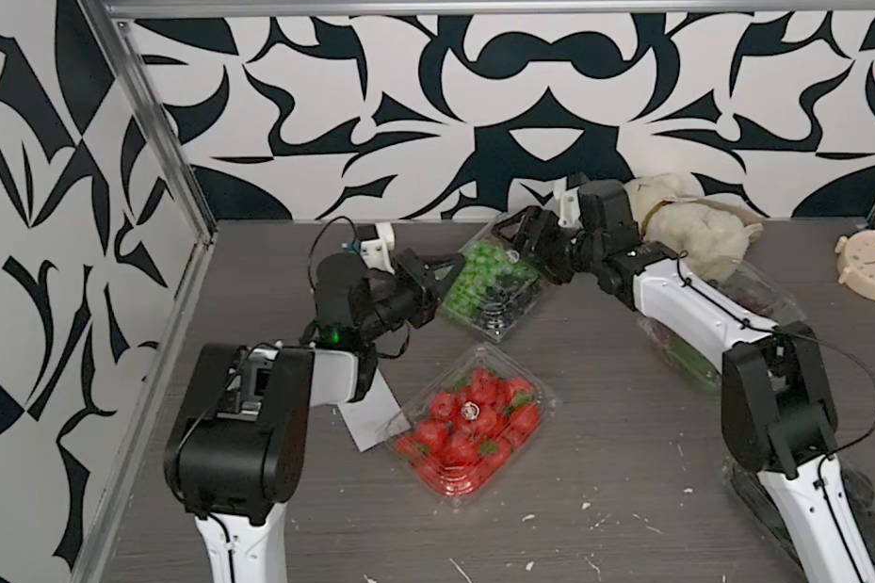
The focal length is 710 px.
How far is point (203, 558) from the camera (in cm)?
59.1
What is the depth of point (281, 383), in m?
0.579
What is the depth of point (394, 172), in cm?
119.5
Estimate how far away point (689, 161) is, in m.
1.180
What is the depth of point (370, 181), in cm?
120.6
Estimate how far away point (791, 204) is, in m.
1.253
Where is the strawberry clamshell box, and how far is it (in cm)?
(488, 413), 91.4 cm
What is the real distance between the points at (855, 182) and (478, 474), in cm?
82.0
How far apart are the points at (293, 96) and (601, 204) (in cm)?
52.8
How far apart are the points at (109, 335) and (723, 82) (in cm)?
96.6
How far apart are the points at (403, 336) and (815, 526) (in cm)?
50.5
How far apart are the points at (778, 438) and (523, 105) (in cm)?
65.0
